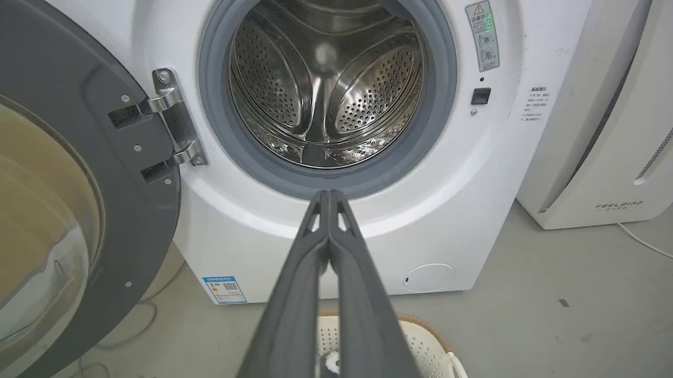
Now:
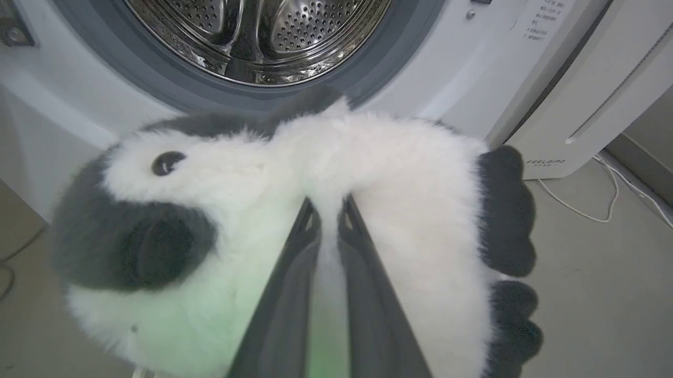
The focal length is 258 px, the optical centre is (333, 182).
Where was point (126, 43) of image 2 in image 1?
[254, 158]
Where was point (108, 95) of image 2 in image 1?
[240, 186]
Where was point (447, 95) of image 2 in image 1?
[470, 166]
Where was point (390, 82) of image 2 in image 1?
[421, 162]
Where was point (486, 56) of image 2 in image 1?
[495, 136]
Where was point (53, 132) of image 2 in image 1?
[209, 210]
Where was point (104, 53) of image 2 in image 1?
[241, 165]
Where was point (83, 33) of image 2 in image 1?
[231, 155]
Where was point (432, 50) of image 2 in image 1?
[449, 137]
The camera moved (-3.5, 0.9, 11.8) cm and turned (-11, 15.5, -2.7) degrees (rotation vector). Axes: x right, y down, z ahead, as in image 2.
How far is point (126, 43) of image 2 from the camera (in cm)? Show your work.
Same point in image 1: (254, 158)
Lens distortion: too large to triangulate
Depth ≈ 22.6 cm
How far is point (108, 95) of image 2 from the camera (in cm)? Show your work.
Same point in image 1: (240, 186)
Lens distortion: too large to triangulate
Depth ≈ 25.5 cm
